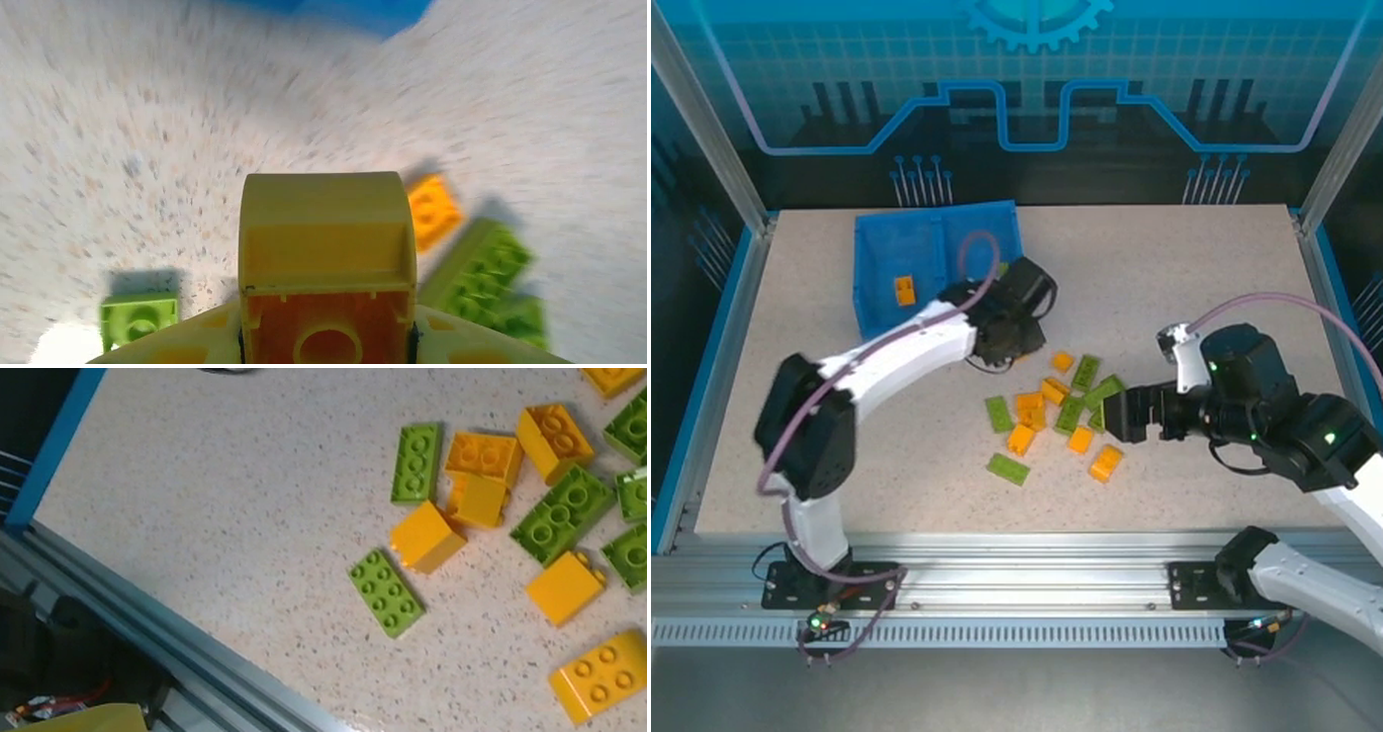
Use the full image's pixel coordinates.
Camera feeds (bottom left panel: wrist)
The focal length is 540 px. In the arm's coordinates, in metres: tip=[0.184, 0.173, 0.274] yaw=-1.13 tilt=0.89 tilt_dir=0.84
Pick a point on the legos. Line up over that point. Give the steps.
Legos: pixel (561, 512)
Spot straight below the gripper: (599, 718)
Offset right in the image ≈ -0.009 m
Offset up in the image ≈ 0.127 m
Image right, in the arm's axes = (cos(yaw), sin(yaw)) = (cos(-1.13), sin(-1.13)) = (0.427, -0.904)
Image up, in the arm's axes = (-sin(yaw), cos(yaw)) = (0.904, 0.427)
Move = offset right × image right + offset up × image up = -0.009 × (0.427, -0.904) + 0.127 × (0.904, 0.427) = (0.111, 0.062) m
New position = tip + move = (0.184, 0.173) + (0.111, 0.062) = (0.295, 0.235) m
Distance to move = √(0.111² + 0.062²) = 0.127 m
Lined up before the move (within 0.02 m)? 0.127 ≥ 0.02, so no
